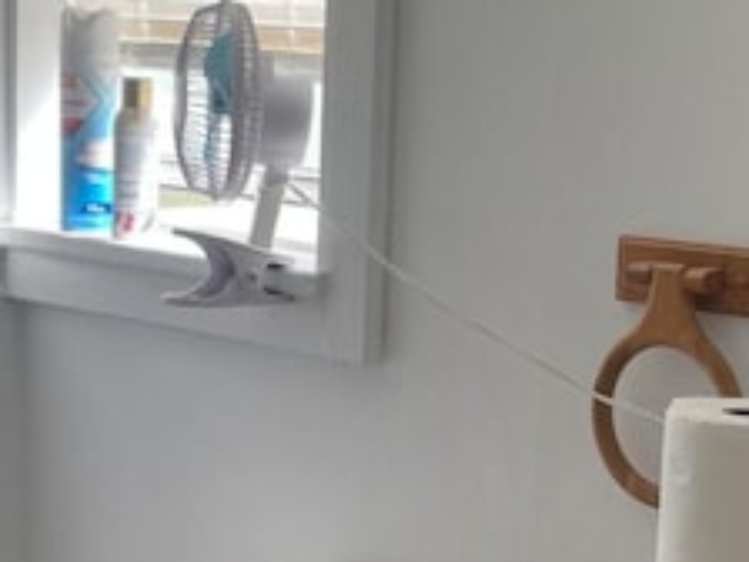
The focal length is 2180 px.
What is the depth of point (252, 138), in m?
2.146
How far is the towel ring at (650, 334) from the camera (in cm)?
180.8
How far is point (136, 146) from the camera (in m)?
2.396
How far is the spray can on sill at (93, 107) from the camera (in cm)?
241.8
